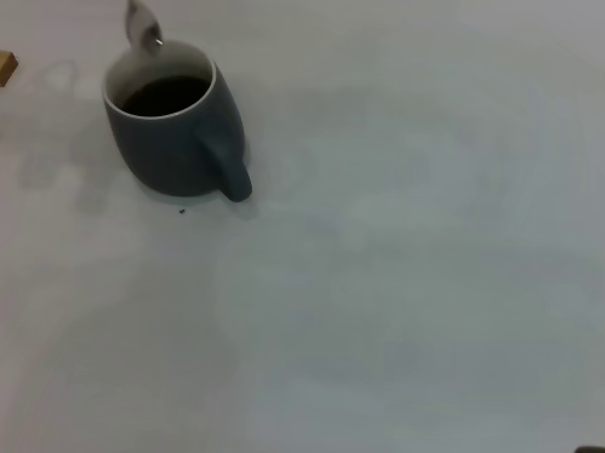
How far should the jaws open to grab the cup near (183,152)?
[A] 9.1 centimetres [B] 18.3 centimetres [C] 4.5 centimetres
[A] 9.1 centimetres
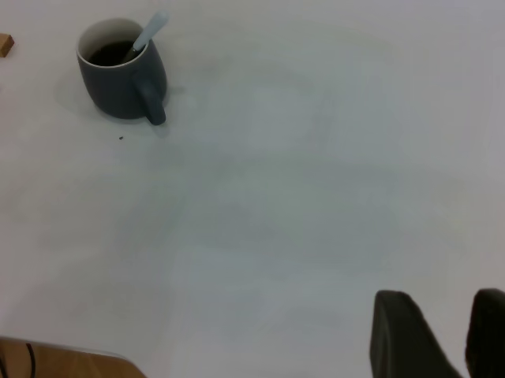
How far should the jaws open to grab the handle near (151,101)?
2.4 centimetres
